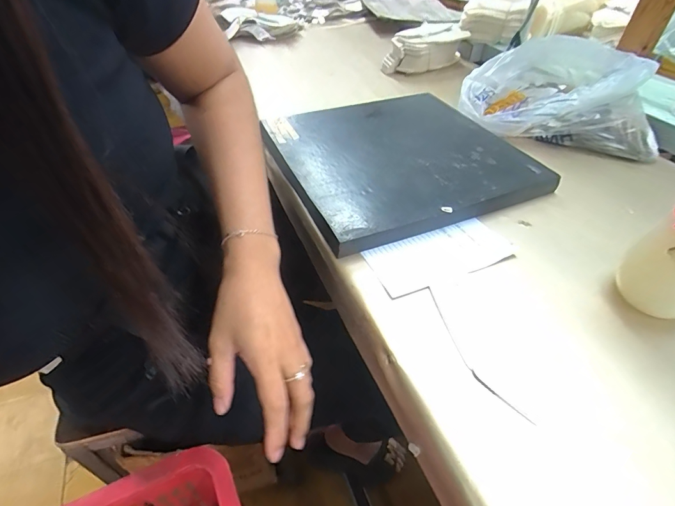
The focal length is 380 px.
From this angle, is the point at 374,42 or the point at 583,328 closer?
the point at 583,328

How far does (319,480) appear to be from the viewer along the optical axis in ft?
2.737

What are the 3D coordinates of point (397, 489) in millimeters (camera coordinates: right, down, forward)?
(132, 516, 823)

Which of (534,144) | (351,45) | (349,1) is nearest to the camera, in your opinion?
(534,144)

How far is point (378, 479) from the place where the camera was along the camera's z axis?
83.4 centimetres

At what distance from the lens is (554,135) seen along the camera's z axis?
1.822 ft

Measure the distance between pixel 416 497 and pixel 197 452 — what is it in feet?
1.971

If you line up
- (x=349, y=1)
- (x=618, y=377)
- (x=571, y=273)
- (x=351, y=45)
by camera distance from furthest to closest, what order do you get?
(x=349, y=1), (x=351, y=45), (x=571, y=273), (x=618, y=377)

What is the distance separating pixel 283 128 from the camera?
1.782ft

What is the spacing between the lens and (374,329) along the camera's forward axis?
1.075ft

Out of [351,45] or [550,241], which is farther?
[351,45]

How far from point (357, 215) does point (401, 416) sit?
20.3 centimetres

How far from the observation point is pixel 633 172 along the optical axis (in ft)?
1.764

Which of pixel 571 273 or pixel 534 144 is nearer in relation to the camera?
pixel 571 273

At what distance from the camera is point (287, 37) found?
961 millimetres

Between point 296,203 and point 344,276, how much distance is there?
14.2 cm

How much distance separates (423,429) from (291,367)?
0.363ft

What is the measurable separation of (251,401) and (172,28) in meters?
0.328

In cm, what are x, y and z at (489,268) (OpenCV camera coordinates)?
(15.6, 1.6, 38.4)

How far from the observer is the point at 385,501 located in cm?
81.4

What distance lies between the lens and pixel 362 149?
0.529 m

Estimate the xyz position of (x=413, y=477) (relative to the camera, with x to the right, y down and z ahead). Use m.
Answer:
(0.167, 0.494, 0.828)

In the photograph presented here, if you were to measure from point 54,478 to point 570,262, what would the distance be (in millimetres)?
1142
